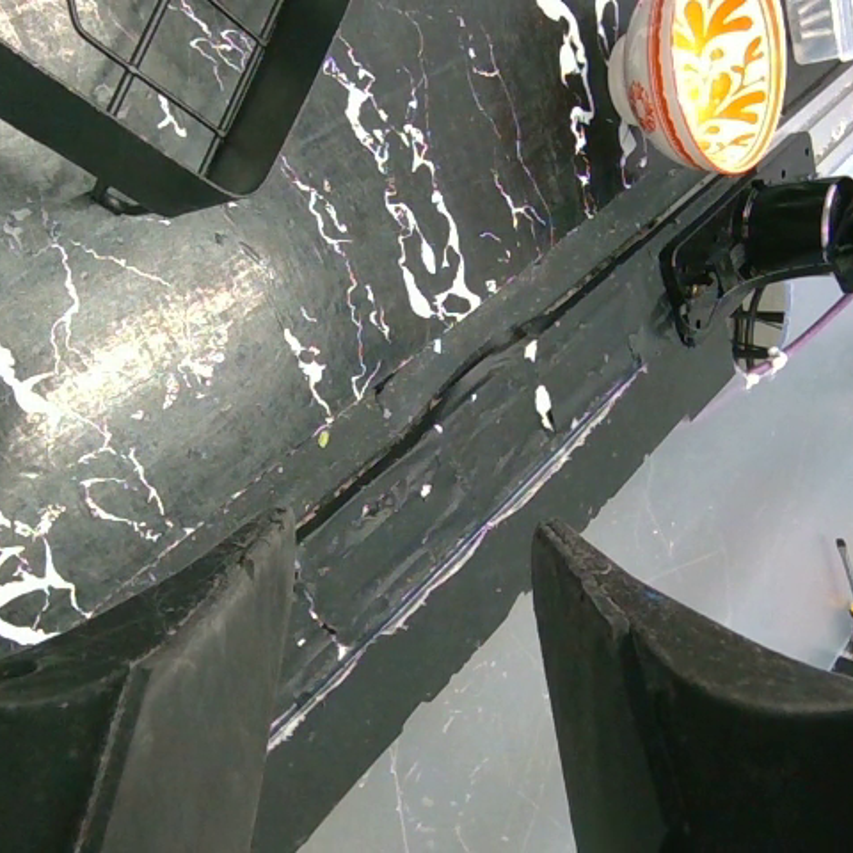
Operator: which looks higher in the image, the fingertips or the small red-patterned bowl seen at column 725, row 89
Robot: The small red-patterned bowl seen at column 725, row 89.
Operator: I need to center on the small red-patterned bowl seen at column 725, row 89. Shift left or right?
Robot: Right.
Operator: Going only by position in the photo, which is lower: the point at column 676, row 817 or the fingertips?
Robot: The point at column 676, row 817.
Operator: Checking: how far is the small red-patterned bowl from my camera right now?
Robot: ~43.3 cm.
